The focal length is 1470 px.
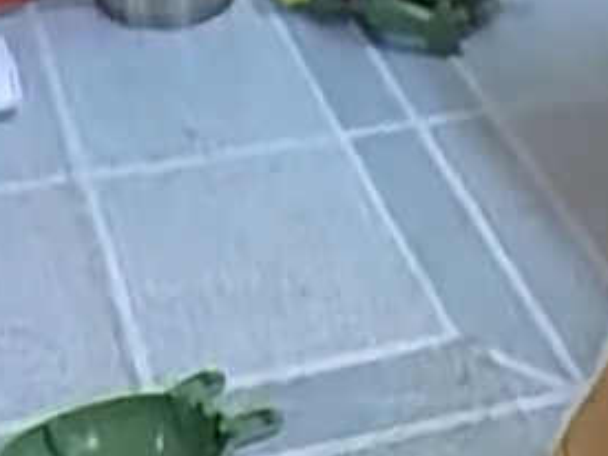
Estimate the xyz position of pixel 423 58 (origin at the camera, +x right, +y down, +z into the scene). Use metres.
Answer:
(0.046, -0.066, 0.568)

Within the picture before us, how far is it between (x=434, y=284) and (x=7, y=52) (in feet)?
0.691

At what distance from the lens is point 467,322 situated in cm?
43.1

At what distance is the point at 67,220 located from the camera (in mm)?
485

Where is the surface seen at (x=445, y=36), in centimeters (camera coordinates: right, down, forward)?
(5.5, -7.4, 56.6)

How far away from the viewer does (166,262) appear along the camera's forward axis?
17.81 inches

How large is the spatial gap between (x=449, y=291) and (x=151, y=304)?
9.0 centimetres

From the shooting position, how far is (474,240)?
0.468 meters

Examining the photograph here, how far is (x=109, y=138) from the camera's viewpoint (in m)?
0.521

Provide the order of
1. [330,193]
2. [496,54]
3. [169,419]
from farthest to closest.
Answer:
1. [496,54]
2. [330,193]
3. [169,419]

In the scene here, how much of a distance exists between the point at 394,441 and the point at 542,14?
23.6 centimetres

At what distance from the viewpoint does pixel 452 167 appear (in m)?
0.508

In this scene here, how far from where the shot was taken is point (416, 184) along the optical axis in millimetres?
497

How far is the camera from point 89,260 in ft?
1.537

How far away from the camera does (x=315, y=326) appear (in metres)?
0.435

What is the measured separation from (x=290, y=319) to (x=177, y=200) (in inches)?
2.66

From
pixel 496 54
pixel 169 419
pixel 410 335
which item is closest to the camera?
pixel 169 419

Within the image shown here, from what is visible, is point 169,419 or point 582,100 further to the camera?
point 582,100

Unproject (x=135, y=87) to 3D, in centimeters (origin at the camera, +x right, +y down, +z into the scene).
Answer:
(-6.1, -5.1, 54.1)

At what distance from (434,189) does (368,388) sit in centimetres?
10.2

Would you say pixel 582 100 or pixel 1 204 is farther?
pixel 582 100

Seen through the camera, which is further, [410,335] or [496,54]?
[496,54]

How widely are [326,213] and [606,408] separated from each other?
0.125 meters
